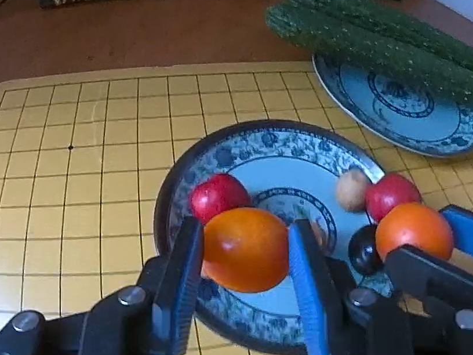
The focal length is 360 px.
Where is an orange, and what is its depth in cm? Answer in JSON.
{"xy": [246, 250], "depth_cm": 12.0}
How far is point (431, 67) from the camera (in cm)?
25.7
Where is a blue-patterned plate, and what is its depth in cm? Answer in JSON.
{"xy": [258, 147], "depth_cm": 23.1}
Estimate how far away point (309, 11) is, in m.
0.27
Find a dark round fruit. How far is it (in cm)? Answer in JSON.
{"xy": [363, 250], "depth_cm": 17.2}
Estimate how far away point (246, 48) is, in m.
0.32
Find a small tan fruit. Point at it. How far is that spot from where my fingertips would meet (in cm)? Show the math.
Where the fingertips would meet: at (241, 228), depth ≈ 13.1 cm
Small tan fruit: at (352, 189), depth ≈ 19.9 cm
Forward = object depth - fingertip depth = 19.9 - 13.1 = 6.8 cm
Right of the fingertips ≈ 6.5 cm
Down from the fingertips ≈ -0.4 cm
Straight-line distance = √(forward² + right² + down²) = √(6.8² + 6.5² + (-0.4)²) = 9.4 cm
